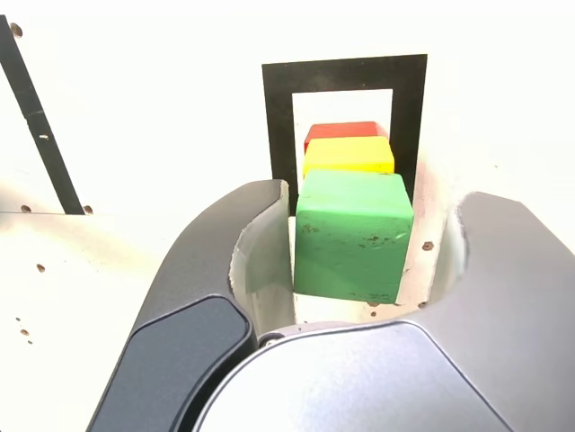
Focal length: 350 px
Depth to pixel (85, 121), please. Answer: Around 0.258 meters
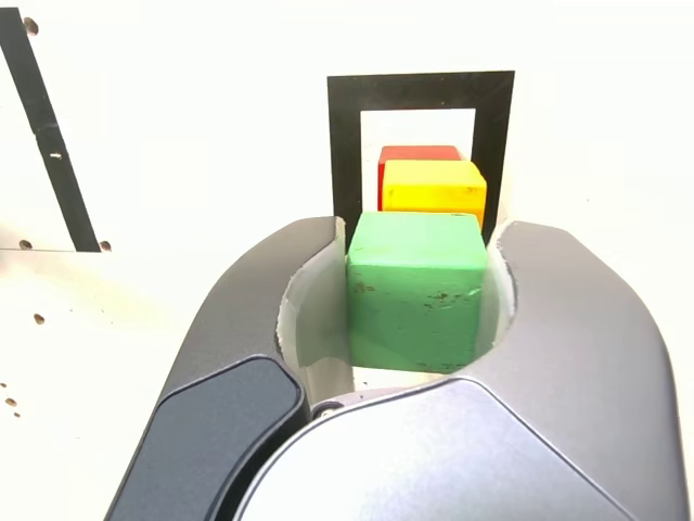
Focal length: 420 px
Depth to the green cube at (413, 290), please. Answer: Around 0.113 meters
